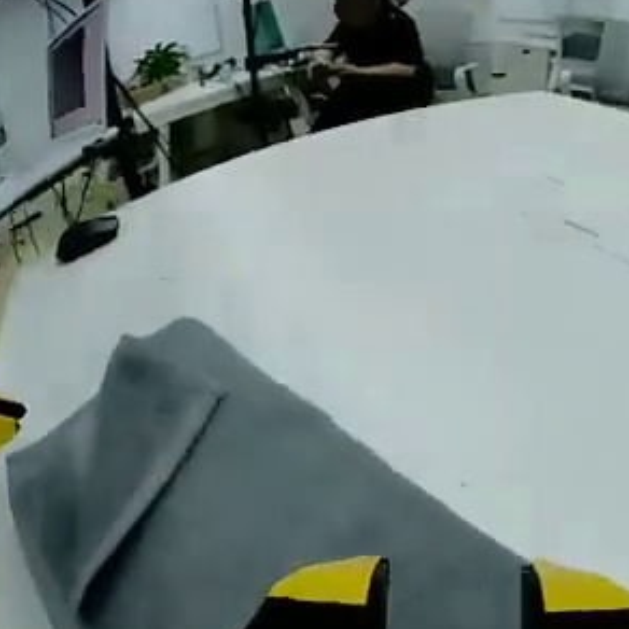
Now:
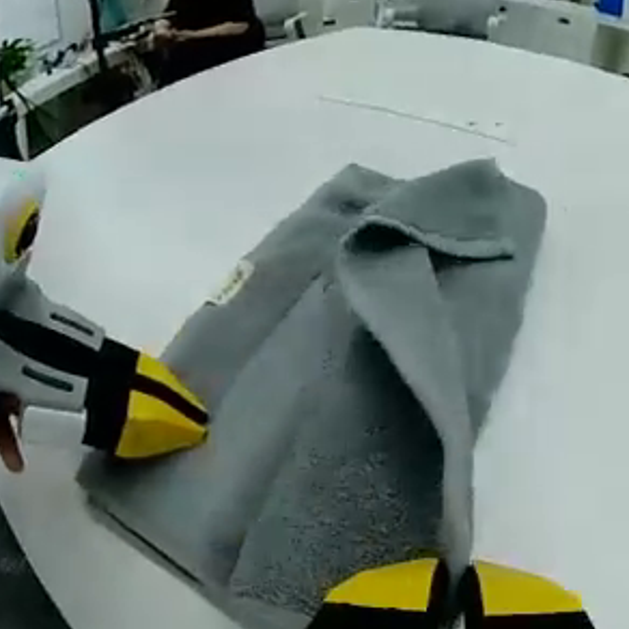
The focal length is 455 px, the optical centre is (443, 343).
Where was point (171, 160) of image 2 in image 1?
[301, 263]
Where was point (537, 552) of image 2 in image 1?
out of view
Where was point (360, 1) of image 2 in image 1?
[532, 57]
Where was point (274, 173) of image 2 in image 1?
[454, 339]
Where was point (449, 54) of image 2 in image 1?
out of view
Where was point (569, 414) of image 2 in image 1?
out of view
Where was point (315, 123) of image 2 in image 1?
[513, 244]
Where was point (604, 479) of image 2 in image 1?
out of view
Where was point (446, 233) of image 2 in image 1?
out of view
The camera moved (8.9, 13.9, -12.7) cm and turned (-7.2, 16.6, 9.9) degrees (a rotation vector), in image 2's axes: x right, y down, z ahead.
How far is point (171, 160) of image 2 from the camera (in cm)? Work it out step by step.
In image 1: (301, 263)
Lens distortion: too large to triangulate
Depth by eye ≈ 44.4 cm
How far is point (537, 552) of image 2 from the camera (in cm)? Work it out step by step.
In image 1: out of view, so can't triangulate
Depth by eye ≈ 19.4 cm
